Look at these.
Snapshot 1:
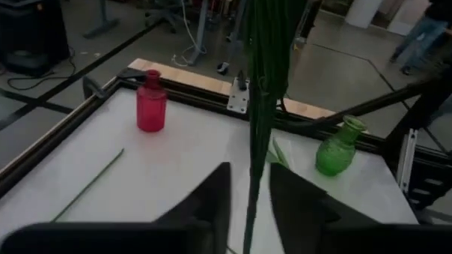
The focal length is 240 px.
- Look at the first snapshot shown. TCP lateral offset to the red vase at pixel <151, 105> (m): left: 0.166
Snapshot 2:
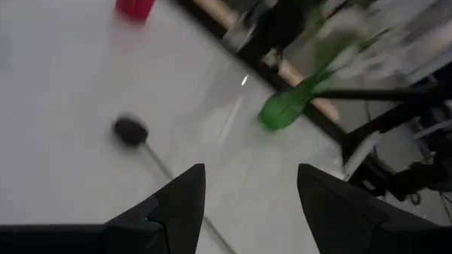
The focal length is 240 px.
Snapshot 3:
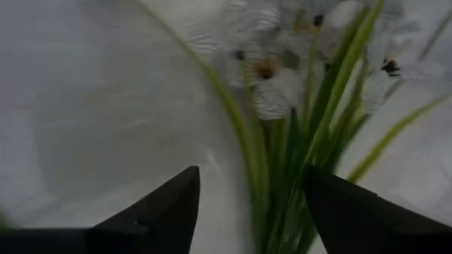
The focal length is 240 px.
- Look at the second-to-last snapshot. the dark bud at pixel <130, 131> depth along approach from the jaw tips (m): 0.202
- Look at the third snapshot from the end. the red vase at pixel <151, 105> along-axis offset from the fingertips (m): 0.365
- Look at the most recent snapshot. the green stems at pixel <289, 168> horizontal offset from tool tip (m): right: 0.020
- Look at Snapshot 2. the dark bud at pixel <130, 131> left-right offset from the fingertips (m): left: 0.142
